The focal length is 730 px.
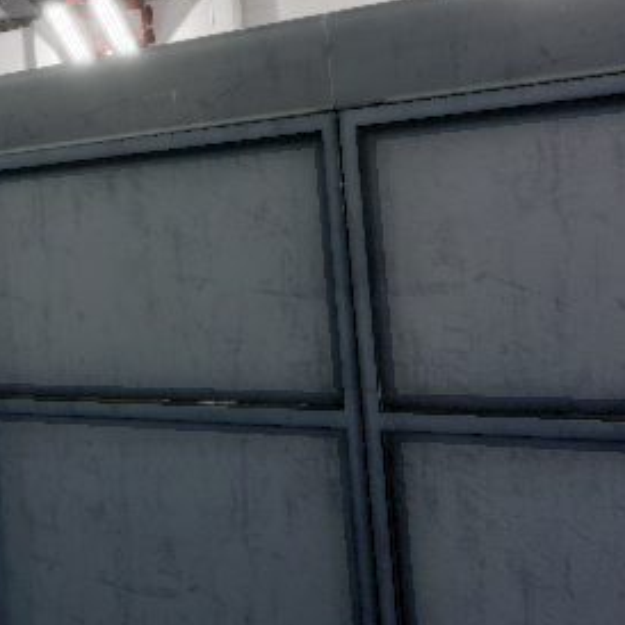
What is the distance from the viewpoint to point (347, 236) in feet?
8.25

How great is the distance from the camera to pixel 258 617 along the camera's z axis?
9.60 feet

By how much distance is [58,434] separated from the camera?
3.10m

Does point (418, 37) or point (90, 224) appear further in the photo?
point (90, 224)

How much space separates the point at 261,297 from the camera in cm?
271

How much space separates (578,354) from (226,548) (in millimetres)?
1480

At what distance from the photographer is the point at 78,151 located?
110 inches

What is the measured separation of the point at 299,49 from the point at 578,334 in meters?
1.30

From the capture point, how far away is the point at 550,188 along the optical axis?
7.65 ft

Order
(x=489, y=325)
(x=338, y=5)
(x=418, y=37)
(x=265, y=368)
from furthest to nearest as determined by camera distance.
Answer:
(x=338, y=5) → (x=265, y=368) → (x=489, y=325) → (x=418, y=37)

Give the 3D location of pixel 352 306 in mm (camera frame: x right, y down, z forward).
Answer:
(127, -35, 2546)

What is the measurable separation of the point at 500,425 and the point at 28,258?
1.97 metres

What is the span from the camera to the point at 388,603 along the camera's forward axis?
106 inches

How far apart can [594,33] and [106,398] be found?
222 centimetres

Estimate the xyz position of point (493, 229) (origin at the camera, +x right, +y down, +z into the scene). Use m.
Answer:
(0.58, -0.28, 2.41)

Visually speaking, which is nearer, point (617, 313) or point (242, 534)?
point (617, 313)

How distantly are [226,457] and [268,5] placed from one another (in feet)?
36.4

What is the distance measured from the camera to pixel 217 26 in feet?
40.4

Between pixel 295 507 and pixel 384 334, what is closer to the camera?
pixel 384 334

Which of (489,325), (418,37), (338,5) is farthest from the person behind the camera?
(338,5)

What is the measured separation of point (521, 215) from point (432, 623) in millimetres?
1417

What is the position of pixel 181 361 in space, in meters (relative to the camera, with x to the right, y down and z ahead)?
(-0.52, 0.17, 2.86)

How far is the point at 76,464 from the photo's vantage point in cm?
310
